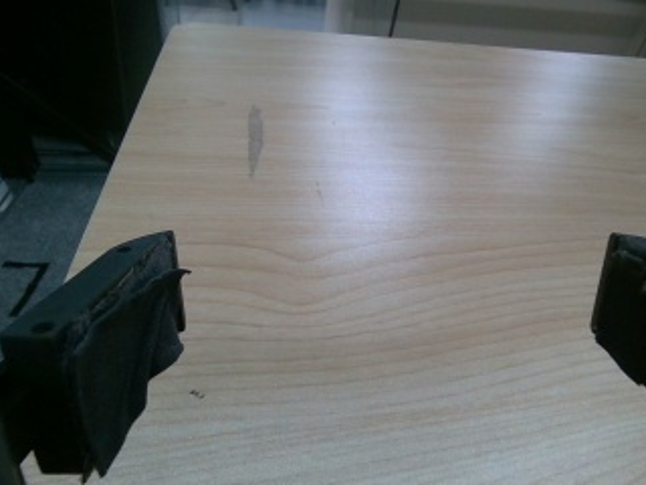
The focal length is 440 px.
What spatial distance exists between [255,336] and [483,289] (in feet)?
0.325

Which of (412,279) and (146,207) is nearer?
(412,279)

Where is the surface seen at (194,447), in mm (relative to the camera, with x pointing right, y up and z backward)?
(-37, -59, -128)

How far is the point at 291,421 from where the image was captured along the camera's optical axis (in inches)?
5.36

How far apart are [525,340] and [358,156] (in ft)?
0.482

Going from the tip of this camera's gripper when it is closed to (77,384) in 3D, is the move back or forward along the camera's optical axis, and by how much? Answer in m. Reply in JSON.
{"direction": "back", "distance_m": 0.052}

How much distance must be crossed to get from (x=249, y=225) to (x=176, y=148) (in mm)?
83

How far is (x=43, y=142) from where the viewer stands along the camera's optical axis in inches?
57.02

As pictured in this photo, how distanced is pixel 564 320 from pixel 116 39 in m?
1.353

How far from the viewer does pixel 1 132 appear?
4.072ft

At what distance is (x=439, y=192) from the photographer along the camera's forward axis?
0.245 meters

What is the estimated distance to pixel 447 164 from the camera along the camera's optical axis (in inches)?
10.63

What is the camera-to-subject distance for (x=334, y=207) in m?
0.226

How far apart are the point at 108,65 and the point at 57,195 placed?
41.3 cm

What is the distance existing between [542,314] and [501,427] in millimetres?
60

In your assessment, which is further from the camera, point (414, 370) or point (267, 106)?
point (267, 106)

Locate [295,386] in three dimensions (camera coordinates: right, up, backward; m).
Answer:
(-0.009, -0.048, -0.146)

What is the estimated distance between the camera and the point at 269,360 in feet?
0.501

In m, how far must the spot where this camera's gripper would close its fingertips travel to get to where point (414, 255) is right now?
0.093

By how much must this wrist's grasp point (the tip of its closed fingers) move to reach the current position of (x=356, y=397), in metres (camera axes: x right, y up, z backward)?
(-0.004, -0.043, -0.031)

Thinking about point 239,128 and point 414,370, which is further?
point 239,128

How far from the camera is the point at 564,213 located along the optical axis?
24.0 cm

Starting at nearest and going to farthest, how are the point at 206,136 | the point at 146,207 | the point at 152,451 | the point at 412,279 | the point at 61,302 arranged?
the point at 61,302 < the point at 152,451 < the point at 412,279 < the point at 146,207 < the point at 206,136

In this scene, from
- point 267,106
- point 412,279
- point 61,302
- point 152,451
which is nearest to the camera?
point 61,302

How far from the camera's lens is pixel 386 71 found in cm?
39.3

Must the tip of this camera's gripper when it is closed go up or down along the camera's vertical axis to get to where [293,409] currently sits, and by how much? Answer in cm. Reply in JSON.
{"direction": "down", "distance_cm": 4.5}

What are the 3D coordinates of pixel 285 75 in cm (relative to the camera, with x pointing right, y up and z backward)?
(-3.0, 13.7, -36.1)
